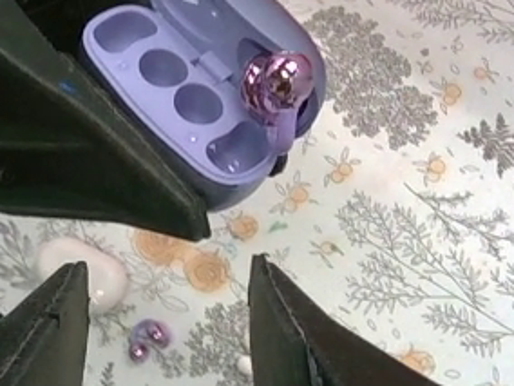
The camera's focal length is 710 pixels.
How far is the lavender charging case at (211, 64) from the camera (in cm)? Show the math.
Actual size ≈ 4.6 cm
Endpoints: (149, 127), (276, 0)
Size in the image = sqrt((276 - 149)^2 + (127 - 0)^2) = 180 px
Distance = focal length * actual size / size in the image = 710 * 4.6 / 180 = 18.1 cm
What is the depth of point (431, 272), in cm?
45.2
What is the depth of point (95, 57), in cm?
18.8
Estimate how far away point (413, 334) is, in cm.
44.0
